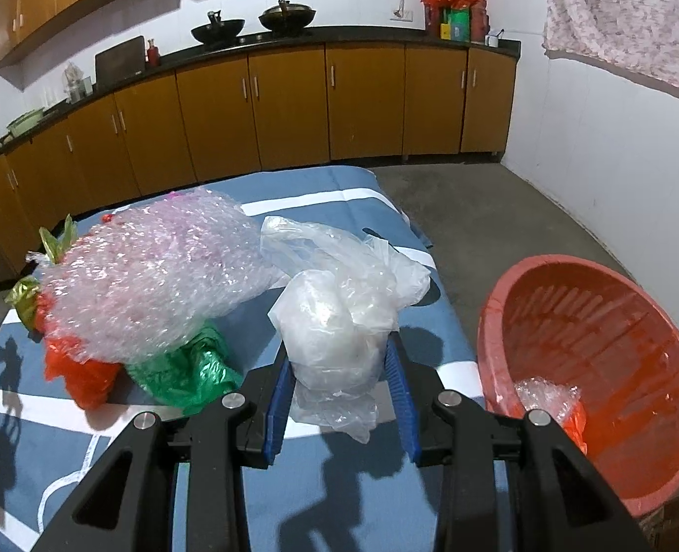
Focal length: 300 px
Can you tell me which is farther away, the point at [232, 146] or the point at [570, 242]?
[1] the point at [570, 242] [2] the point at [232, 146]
2
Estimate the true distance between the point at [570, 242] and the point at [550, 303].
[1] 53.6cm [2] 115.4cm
2
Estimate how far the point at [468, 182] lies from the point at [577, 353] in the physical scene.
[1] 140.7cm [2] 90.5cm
1
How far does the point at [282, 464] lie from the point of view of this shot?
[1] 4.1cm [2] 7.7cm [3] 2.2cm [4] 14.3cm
4
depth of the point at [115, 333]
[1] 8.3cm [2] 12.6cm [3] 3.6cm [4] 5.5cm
2
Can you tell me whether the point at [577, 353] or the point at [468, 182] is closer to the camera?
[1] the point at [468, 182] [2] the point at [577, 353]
2
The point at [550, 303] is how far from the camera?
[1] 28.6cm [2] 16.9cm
1
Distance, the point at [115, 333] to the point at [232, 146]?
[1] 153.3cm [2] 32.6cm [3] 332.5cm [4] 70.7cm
1
